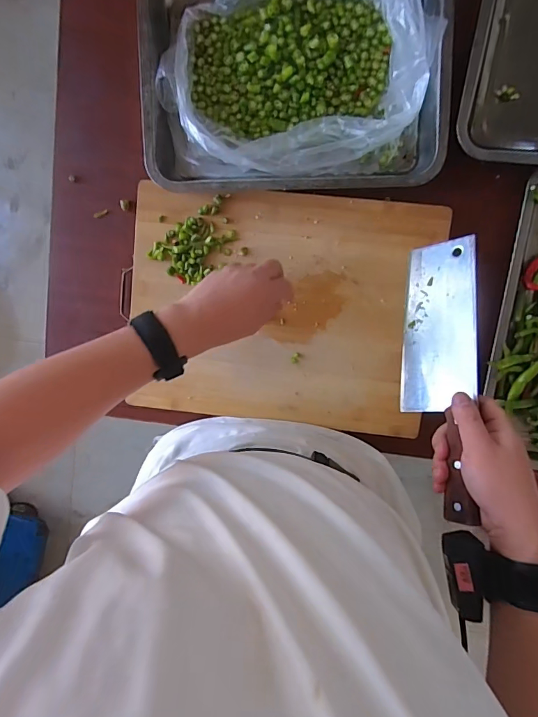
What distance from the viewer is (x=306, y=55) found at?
504 millimetres

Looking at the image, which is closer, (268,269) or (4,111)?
(268,269)

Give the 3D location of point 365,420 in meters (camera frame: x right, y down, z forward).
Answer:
(0.129, 0.082, 0.556)

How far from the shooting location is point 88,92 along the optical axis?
0.557m

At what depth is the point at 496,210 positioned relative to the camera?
51.9 cm

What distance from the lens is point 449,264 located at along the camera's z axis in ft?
1.503

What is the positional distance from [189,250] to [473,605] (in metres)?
0.490

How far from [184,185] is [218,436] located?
0.310 metres

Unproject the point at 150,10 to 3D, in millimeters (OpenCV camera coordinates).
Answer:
(-141, -414, 495)

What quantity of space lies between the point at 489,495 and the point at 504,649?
133 millimetres

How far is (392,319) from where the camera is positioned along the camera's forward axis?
1.766 feet

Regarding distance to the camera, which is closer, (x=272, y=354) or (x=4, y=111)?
(x=272, y=354)

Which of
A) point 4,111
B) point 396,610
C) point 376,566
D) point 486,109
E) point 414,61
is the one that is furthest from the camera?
point 4,111

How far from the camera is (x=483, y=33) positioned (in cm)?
46.1

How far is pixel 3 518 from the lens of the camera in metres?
0.283

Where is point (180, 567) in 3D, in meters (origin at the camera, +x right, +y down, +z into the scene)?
(-0.049, 0.117, 0.234)

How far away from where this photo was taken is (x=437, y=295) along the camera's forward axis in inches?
18.17

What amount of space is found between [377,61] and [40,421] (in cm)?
54.2

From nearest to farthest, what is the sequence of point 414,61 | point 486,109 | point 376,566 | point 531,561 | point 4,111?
1. point 376,566
2. point 531,561
3. point 414,61
4. point 486,109
5. point 4,111

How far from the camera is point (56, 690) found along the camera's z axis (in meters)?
0.161

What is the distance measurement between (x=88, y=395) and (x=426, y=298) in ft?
1.203

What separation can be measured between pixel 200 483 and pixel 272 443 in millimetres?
130
